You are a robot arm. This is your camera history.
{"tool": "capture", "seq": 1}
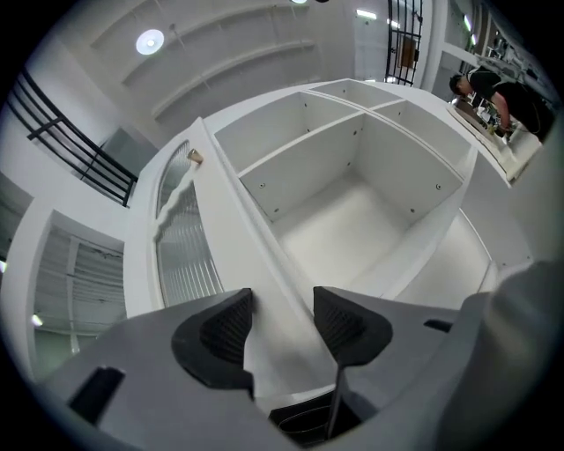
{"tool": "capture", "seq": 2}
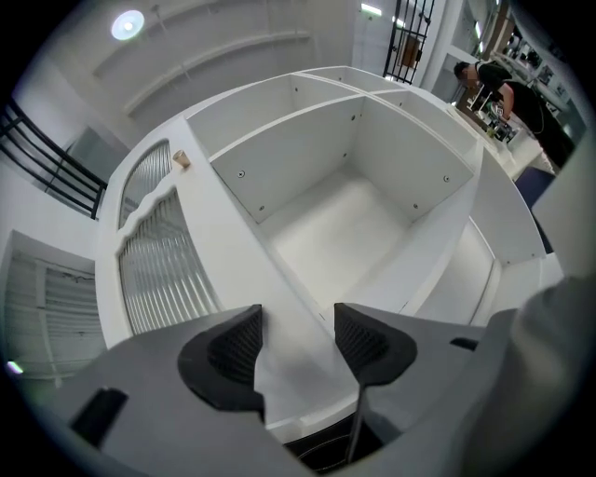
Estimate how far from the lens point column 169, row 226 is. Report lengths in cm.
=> 21 centimeters
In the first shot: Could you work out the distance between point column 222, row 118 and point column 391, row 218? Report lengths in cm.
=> 168 centimeters
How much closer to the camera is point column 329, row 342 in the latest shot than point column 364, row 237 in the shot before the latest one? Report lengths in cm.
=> 30 centimeters
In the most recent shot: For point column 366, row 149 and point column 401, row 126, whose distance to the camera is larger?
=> Point column 366, row 149
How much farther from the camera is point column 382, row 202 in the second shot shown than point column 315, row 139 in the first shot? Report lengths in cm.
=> 13 centimeters
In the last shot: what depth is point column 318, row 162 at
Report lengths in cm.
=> 37 centimeters
